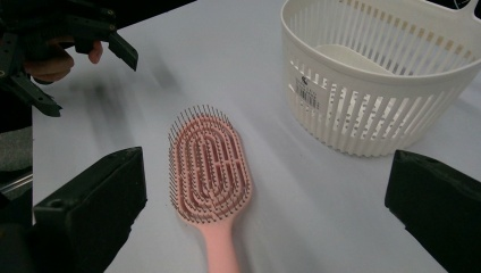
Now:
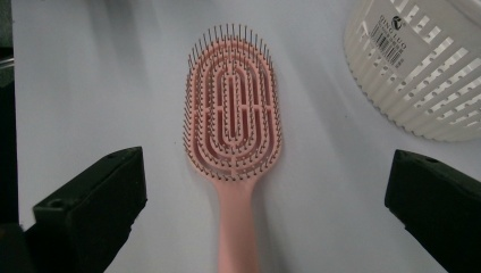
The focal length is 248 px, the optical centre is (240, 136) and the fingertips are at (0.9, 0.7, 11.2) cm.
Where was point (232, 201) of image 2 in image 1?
[215, 238]
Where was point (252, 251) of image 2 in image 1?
out of view
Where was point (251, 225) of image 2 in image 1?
[234, 256]
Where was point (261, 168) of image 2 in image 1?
[236, 208]
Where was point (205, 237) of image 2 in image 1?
out of view
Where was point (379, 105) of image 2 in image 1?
[323, 139]
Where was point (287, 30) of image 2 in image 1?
[243, 102]
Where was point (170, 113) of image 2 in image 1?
[159, 184]
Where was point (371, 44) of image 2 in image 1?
[299, 98]
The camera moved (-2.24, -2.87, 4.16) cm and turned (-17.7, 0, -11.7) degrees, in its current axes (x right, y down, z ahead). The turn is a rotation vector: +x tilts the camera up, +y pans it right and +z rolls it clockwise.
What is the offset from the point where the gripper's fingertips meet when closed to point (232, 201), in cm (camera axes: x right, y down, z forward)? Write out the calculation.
Same point in image 1: (215, 238)
Lens distortion: small
With the camera's turn undone = (215, 238) rotated by (17.7, 0, 11.7) degrees = (205, 150)
Disparity in y = 150 - 201 = -51 px
Pixels from centre = 150 - 136 = 14 px
Depth = (focal length * move down - pixels from centre * move ahead) / disparity = (248 * (-2.87) - 14 * 4.16) / (-51) = (-711.76 - 58.24) / (-51) = -770 / (-51) = 15.1 cm
Right of the camera = (x - centre x) * depth / focal length = (232 - 240) * 15.1 / 248 = -0.5 cm
Down from the camera = (y - centre y) * depth / focal length = (201 - 136) * 15.1 / 248 = 4.0 cm
From the fingertips = (right, down, depth) - fingertips = (-0.5, 4.0, 15.1) - (0.9, 0.7, 11.2) = (-1.4, 3.3, 3.9) cm
Would closing now pinch that exact spot? no
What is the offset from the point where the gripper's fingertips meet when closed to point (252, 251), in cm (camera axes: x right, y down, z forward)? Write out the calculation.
Same point in image 1: out of view, so can't triangulate
Depth: about 14.6 cm
Right of the camera = (x - centre x) * depth / focal length = (252 - 240) * 14.6 / 248 = 0.7 cm
Down from the camera = (y - centre y) * depth / focal length = (251 - 136) * 14.6 / 248 = 6.8 cm
From the fingertips = (right, down, depth) - fingertips = (0.7, 6.8, 14.6) - (0.9, 0.7, 11.2) = (-0.2, 6.1, 3.4) cm
Would closing now pinch that exact spot? no
